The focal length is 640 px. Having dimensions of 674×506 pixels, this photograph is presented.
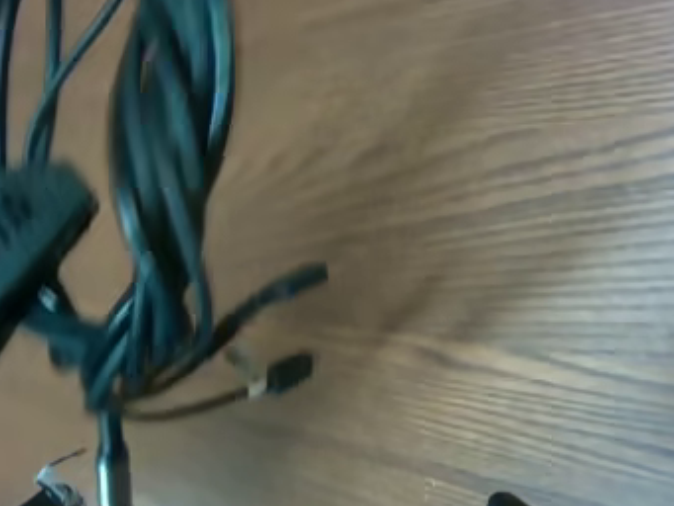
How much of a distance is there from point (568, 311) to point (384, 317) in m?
0.11

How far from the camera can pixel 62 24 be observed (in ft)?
2.13

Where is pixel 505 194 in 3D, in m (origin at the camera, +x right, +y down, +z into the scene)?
(0.092, -0.032, 0.365)

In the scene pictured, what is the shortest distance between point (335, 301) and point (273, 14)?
217 mm

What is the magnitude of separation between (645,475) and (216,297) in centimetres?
31.1

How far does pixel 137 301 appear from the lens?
165mm

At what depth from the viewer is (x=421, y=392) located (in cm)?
38.5

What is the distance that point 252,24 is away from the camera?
1.603ft

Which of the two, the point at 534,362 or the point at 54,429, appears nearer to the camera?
the point at 534,362

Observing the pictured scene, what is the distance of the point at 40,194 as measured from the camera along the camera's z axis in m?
0.18

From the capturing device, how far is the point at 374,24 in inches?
16.69

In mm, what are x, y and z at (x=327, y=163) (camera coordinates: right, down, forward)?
(-7, -60, 439)

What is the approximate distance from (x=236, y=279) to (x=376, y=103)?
166 millimetres

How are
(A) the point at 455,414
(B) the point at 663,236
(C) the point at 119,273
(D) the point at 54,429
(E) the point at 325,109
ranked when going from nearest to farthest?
(B) the point at 663,236, (A) the point at 455,414, (E) the point at 325,109, (C) the point at 119,273, (D) the point at 54,429

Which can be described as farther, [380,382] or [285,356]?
[285,356]

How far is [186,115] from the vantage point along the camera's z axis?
6.27 inches

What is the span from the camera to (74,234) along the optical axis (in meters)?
0.18
